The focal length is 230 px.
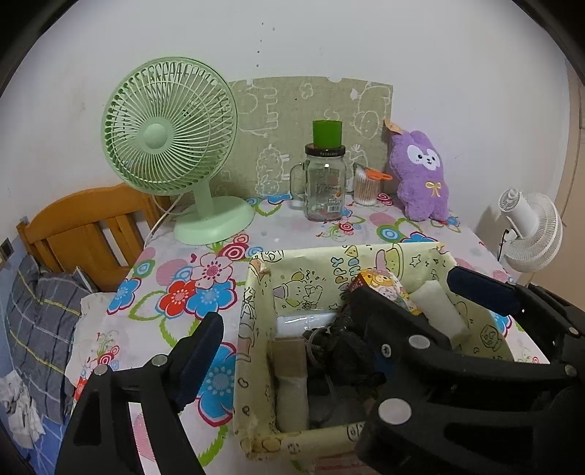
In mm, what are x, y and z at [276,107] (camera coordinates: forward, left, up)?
(405, 38, 317)

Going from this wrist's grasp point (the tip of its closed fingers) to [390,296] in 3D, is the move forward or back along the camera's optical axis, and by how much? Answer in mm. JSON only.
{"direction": "forward", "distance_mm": 35}

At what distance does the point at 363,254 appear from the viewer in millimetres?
199

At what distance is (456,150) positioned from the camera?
46.2 cm

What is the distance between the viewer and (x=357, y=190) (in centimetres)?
47.2

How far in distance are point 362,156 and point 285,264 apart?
16.25 inches

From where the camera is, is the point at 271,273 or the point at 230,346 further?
the point at 230,346

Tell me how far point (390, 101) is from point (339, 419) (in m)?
0.581

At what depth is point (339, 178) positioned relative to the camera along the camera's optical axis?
37.2 cm

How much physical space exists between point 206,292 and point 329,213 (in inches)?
10.00

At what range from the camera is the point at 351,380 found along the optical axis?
137 millimetres

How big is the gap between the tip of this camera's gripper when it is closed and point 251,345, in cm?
3.6

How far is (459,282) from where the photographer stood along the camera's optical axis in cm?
11.8

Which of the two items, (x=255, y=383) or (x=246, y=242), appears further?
(x=246, y=242)

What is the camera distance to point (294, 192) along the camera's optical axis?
1.639ft

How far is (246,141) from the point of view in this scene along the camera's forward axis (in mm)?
449

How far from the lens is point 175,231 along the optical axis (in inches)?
16.04

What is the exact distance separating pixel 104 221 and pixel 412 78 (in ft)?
3.038

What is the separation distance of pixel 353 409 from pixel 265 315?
11.6 cm

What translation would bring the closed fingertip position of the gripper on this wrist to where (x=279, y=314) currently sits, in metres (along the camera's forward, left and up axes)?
(0.108, 0.016, -0.030)

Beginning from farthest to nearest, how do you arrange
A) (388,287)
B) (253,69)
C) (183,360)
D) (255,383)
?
(253,69)
(388,287)
(255,383)
(183,360)

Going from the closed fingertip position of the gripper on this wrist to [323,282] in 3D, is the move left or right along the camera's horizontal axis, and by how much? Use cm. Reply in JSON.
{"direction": "right", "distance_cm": 2.7}

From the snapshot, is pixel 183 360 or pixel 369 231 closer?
pixel 183 360

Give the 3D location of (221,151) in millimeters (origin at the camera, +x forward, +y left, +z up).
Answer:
(284, 105, 148)

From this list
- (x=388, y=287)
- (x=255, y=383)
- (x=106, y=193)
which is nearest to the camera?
(x=255, y=383)

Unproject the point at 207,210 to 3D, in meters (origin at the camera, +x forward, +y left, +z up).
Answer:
(0.409, 0.170, 0.088)

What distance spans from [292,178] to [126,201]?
1.426 ft
